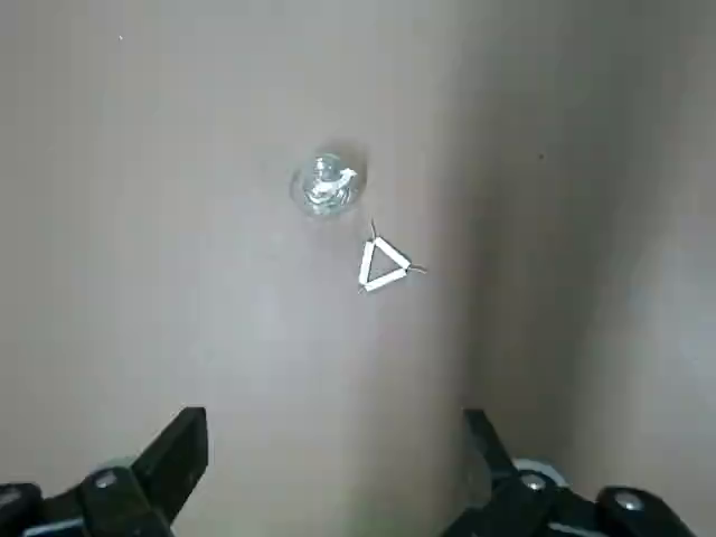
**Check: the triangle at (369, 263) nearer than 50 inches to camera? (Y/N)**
Y

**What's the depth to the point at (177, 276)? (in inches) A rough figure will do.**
Close to 23 inches.

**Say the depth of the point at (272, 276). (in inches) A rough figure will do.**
23 inches, roughly.

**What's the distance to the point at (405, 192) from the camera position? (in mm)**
556 millimetres, roughly.

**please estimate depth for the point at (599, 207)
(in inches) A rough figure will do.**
I'd estimate 22 inches.

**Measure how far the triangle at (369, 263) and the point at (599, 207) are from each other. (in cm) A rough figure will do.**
It's about 30 centimetres.

